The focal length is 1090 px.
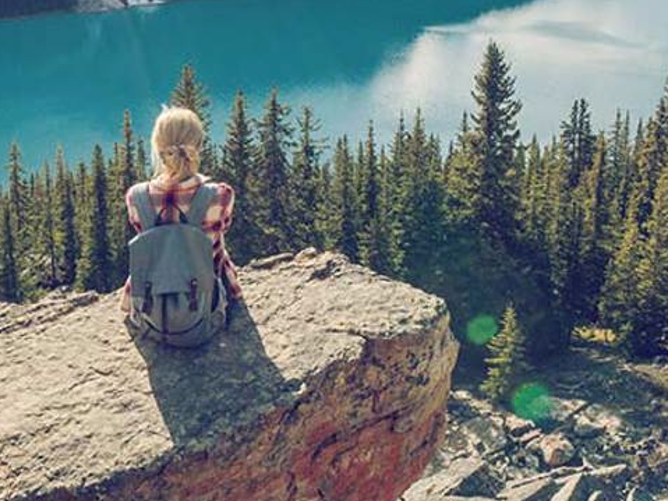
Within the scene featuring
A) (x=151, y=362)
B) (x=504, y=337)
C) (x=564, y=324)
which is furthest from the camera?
(x=564, y=324)

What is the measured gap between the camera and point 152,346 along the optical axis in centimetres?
1326

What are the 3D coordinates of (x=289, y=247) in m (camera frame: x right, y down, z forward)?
(-2.49, -0.16, 58.90)

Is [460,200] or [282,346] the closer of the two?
[282,346]

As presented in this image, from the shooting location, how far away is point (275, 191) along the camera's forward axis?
60063 mm

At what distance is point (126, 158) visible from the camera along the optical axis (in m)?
62.3

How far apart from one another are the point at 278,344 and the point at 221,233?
1565 mm

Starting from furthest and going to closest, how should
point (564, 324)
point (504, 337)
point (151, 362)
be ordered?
point (564, 324) → point (504, 337) → point (151, 362)

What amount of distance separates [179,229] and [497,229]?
50.0 metres

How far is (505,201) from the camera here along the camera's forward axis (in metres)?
61.4

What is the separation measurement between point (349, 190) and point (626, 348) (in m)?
16.7

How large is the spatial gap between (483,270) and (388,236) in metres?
5.21

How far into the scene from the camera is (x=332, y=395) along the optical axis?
42.1 feet

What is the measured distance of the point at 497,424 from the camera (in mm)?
41822

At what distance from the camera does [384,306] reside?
46.2 feet

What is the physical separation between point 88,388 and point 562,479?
22454 millimetres

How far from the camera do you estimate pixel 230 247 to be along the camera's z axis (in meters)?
59.3

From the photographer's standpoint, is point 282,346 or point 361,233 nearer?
point 282,346

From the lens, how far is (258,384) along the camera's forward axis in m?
12.5

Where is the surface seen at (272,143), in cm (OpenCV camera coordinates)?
(-340, -584, 5949)

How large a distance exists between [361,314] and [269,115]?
47.6 m

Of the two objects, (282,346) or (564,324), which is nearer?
(282,346)

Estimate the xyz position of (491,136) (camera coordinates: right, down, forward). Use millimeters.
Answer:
(8101, -6096, 60079)
